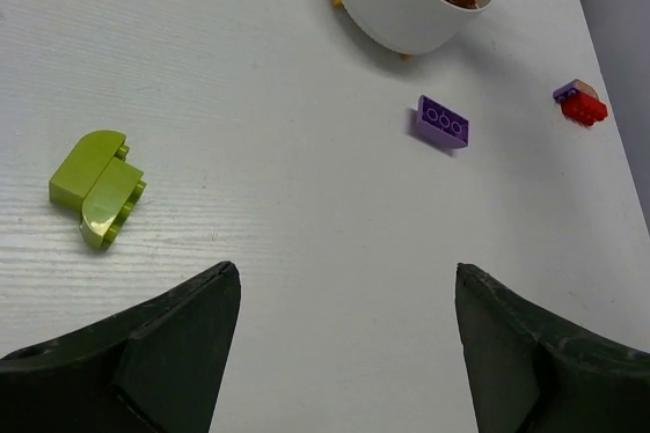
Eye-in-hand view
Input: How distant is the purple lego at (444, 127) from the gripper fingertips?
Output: The purple lego at (444, 127) lies roughly 13.4 inches from the fingertips.
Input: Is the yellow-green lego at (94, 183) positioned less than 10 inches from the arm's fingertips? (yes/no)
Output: Yes.
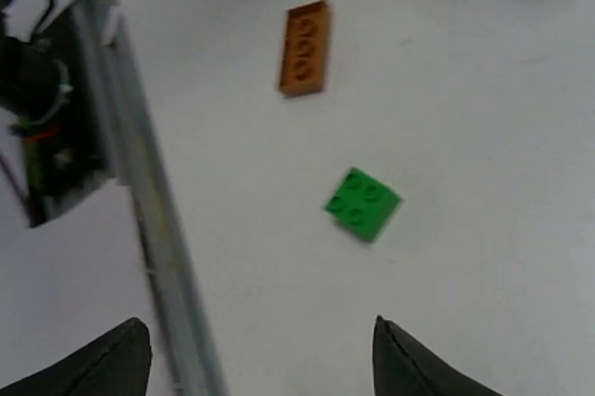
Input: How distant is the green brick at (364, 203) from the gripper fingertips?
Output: The green brick at (364, 203) lies roughly 7.8 inches from the fingertips.
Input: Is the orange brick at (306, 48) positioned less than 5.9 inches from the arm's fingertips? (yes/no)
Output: No.
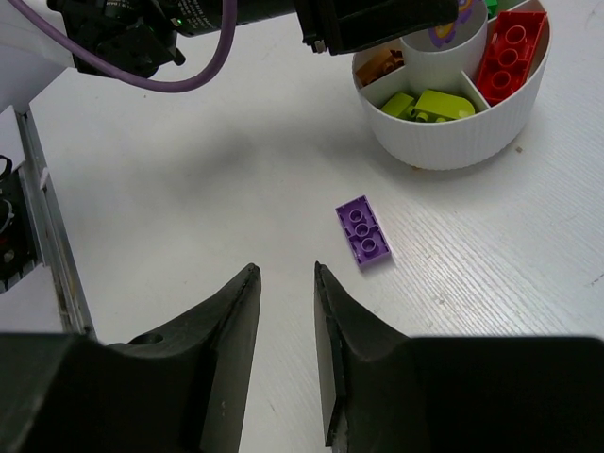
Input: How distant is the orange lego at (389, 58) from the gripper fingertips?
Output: The orange lego at (389, 58) lies roughly 10.0 inches from the fingertips.
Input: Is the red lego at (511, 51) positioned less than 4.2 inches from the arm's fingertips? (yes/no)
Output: No.
